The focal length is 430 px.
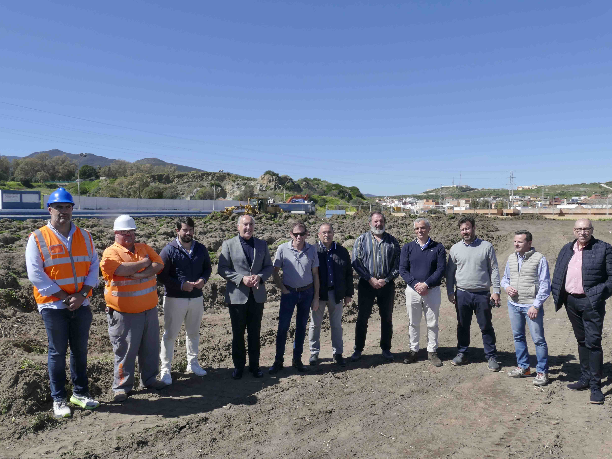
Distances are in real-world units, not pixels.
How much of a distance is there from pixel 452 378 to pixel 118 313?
3719mm

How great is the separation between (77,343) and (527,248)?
4816 millimetres

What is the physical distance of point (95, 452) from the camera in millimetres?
3440

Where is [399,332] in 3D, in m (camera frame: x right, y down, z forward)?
(1.54, 1.69, 7.19)

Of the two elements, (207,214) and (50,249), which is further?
(207,214)

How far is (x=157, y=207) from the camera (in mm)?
54169

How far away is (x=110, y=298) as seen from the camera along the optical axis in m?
4.31

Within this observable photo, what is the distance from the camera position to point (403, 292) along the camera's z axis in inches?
400

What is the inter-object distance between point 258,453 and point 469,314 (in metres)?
3.16

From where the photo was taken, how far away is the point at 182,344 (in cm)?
644

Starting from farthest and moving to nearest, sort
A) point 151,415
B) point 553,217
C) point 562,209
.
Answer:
1. point 562,209
2. point 553,217
3. point 151,415

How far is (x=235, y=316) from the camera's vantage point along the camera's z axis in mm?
4999

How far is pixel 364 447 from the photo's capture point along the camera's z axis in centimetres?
352

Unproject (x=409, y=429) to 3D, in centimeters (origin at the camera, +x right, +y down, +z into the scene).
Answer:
(91, 176, 383)

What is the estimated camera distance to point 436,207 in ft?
224

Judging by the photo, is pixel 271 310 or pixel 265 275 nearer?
pixel 265 275

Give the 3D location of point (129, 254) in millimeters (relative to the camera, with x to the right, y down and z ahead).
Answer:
(-1790, 255, 4349)

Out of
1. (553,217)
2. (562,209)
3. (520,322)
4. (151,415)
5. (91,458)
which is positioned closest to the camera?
(91,458)

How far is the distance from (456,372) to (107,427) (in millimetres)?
3795

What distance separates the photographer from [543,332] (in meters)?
5.07

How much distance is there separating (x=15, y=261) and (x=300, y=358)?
905 centimetres

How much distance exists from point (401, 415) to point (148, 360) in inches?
104

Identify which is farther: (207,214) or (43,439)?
(207,214)
